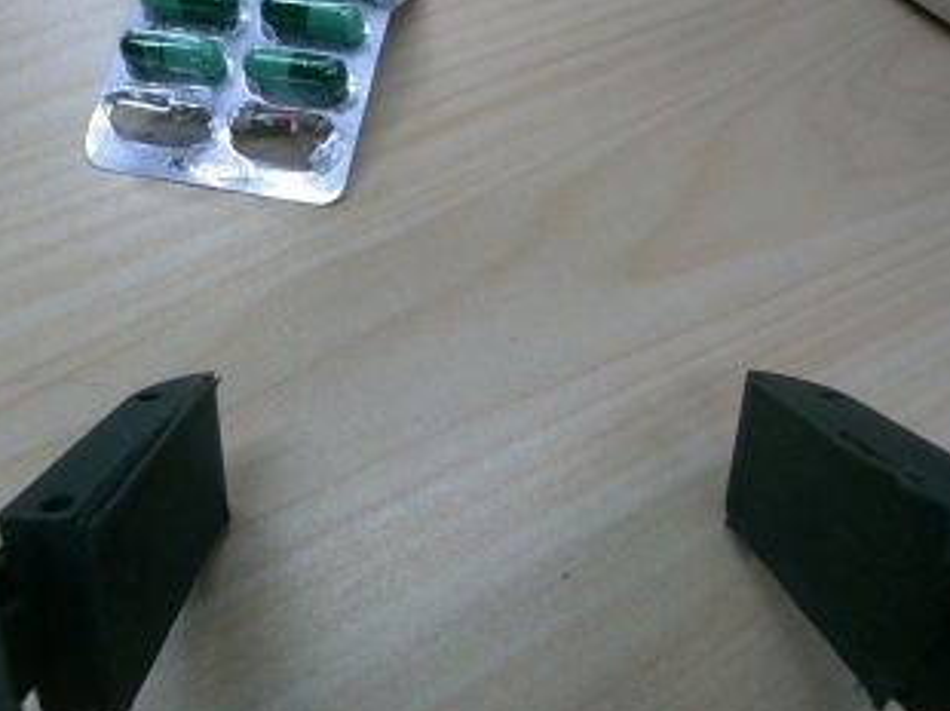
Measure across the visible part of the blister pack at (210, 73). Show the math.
Actual size ~ 5.4 cm
Edges: (115, 58), (366, 100)
Size in the image = sqrt((366 - 115)**2 + (100 - 58)**2) = 254 px
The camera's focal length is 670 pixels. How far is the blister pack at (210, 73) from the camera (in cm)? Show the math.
Depth = focal length * actual size / size in the image = 670 * 5.4 / 254 = 14.2 cm
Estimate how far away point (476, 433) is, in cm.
11.0
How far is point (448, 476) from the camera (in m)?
0.107
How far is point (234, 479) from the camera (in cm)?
10.6
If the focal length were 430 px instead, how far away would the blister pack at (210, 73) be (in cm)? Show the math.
Depth = focal length * actual size / size in the image = 430 * 5.4 / 254 = 9.1 cm
